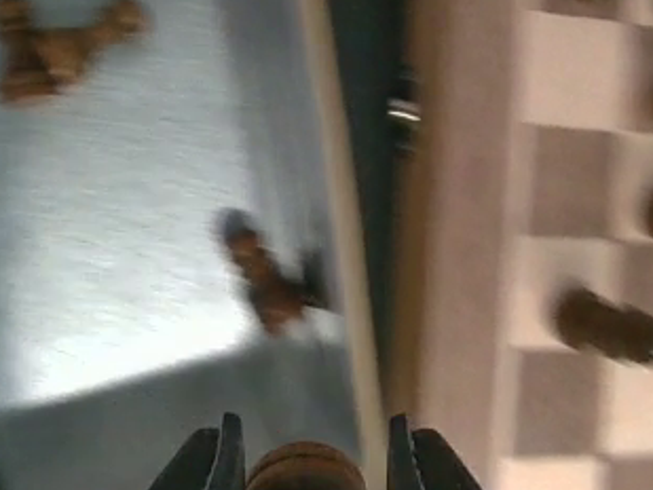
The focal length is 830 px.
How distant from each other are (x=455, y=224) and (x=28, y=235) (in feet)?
0.364

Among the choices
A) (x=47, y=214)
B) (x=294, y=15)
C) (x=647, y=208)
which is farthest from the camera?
(x=647, y=208)

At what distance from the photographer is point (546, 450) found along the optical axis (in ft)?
0.769

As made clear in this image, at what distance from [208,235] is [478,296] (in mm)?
74

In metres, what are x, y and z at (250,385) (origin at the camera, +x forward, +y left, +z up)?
(0.231, 0.021, -0.038)

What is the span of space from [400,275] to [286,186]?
0.139ft

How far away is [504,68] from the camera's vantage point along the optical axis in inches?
8.69

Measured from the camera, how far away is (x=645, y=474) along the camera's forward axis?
0.243m

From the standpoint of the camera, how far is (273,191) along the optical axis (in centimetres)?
22.8

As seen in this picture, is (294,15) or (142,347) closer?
(294,15)

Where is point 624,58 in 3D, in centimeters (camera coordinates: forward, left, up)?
(23.0, -8.3, 5.2)

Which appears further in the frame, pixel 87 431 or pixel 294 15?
pixel 87 431

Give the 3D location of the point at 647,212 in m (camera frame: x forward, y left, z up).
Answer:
(0.235, -0.091, 0.009)

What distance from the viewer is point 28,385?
0.215 meters

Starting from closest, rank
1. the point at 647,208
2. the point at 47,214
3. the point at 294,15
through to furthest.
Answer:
1. the point at 294,15
2. the point at 47,214
3. the point at 647,208

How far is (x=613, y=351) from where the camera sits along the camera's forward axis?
21.0 centimetres

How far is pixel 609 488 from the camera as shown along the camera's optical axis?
240 millimetres

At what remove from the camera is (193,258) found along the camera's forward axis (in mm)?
224

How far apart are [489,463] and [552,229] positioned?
6.6 centimetres

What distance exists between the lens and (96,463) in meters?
0.222

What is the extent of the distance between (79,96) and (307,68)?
0.070m

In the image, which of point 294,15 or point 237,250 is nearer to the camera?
point 294,15

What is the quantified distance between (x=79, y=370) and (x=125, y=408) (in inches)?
0.63
